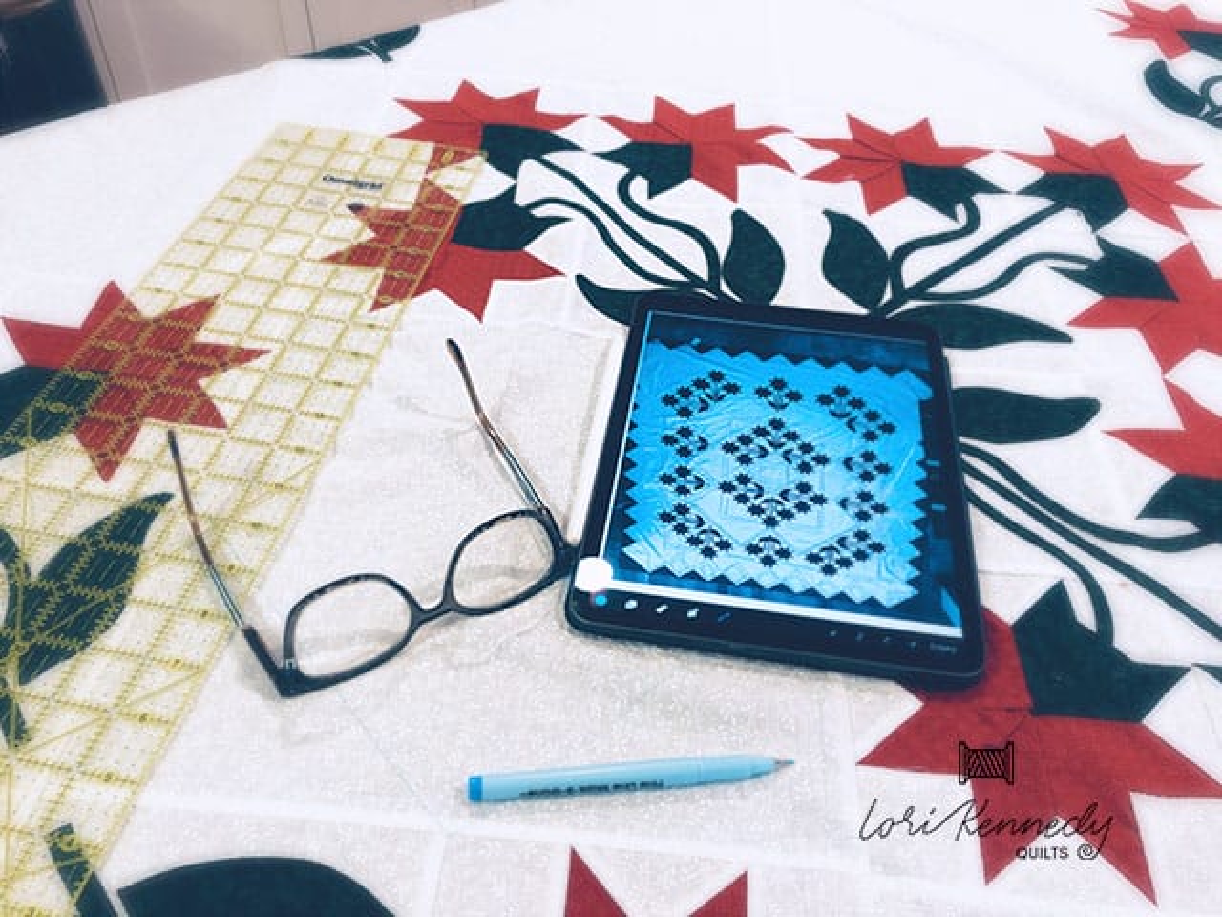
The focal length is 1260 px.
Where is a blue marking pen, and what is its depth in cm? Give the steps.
Pixel: (619, 778)
Opposite edges: (466, 789), (791, 763)
Size in pixels = sqrt((791 - 466)**2 + (789 - 763)**2) = 326 px
True size ~ 13.3 cm
Depth = focal length * true size / size in pixels = 1260 * 13.3 / 326 = 51.4 cm
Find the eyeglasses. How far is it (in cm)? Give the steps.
Pixel: (390, 608)
Opposite edges: (249, 642), (554, 524)
Size in pixels = sqrt((554 - 249)**2 + (642 - 524)**2) = 327 px
True size ~ 14.8 cm
Depth = focal length * true size / size in pixels = 1260 * 14.8 / 327 = 57.0 cm
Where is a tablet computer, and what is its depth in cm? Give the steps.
Pixel: (783, 493)
Opposite edges: (615, 390), (978, 616)
Size in pixels = sqrt((978 - 615)**2 + (616 - 390)**2) = 428 px
True size ~ 20.1 cm
Depth = focal length * true size / size in pixels = 1260 * 20.1 / 428 = 59.2 cm
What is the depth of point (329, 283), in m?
0.708
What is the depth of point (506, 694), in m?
0.544
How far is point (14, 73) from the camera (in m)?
0.767
